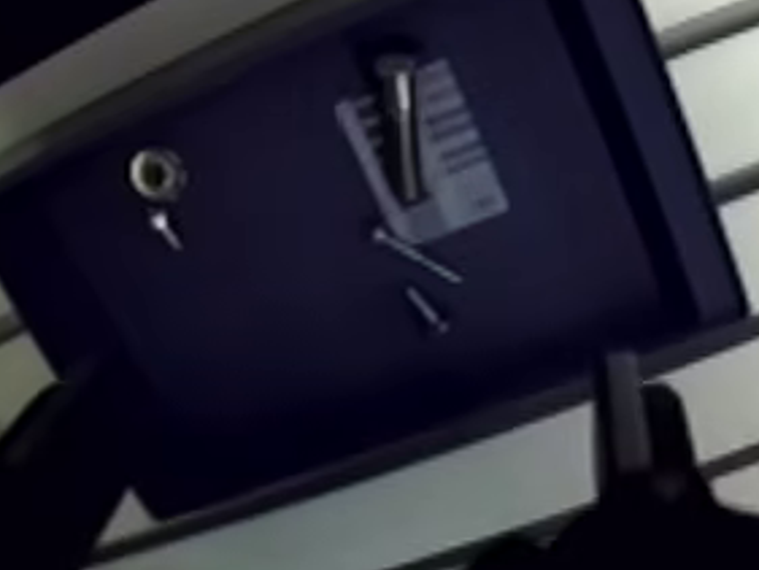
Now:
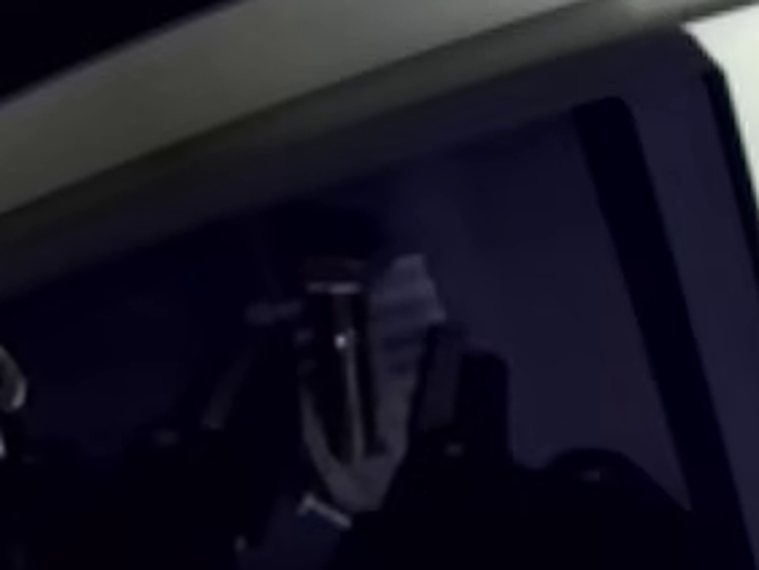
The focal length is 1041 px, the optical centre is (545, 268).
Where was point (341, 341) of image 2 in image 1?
[400, 112]
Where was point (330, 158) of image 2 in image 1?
out of view
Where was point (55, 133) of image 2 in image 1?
[202, 7]
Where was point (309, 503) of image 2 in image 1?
[379, 235]
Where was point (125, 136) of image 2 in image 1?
[250, 5]
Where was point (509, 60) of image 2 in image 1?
out of view
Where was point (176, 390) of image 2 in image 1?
[287, 171]
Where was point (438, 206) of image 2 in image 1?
[454, 29]
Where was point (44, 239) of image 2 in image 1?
[198, 74]
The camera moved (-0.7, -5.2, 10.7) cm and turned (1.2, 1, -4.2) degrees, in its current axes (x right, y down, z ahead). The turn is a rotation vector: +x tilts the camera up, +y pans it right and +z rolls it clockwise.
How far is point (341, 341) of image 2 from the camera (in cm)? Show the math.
Same point in image 1: (400, 112)
Lens distortion: small
Without the rotation = (400, 112) rotated by (-1.2, -1, 4.2) degrees = (393, 123)
Disparity in y = 123 − 341 = -218 px
Pixels from centre = 123 − 268 = -145 px
Depth = (focal length × move down − pixels from centre × move ahead) ÷ disparity = (1041 × (-5.2) − (-145) × 10.7) ÷ (-218) = (-5413.2 − (-1551.5)) ÷ (-218) = -3861.7 ÷ (-218) = 17.7 cm
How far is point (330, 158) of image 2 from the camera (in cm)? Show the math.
Same point in image 1: out of view, so can't triangulate
Estimated depth ≈ 16.0 cm
